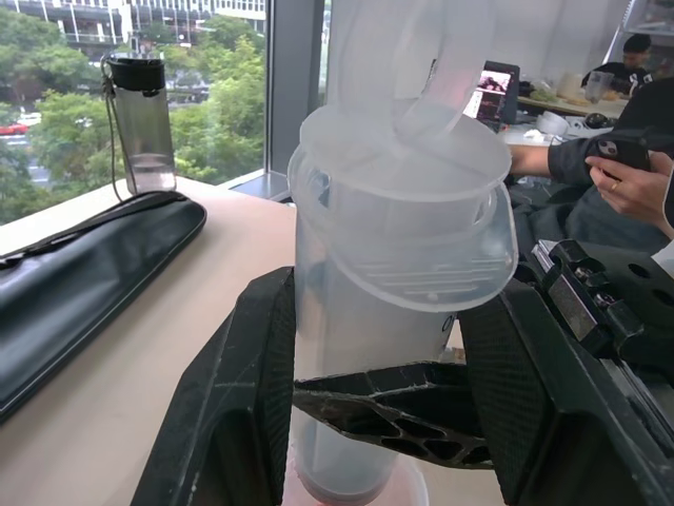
The spot at (423, 257) — depth? -> 0.078 metres.
Depth estimate for the spot at (425, 385), please. -> 0.086 metres.
How far does the camera sit from the spot at (455, 299)? -> 0.077 metres.
How much distance separates the camera from the spot at (471, 190)? -> 0.074 metres.
Farther one, the spot at (156, 209) or the spot at (423, 430)? -> The spot at (156, 209).
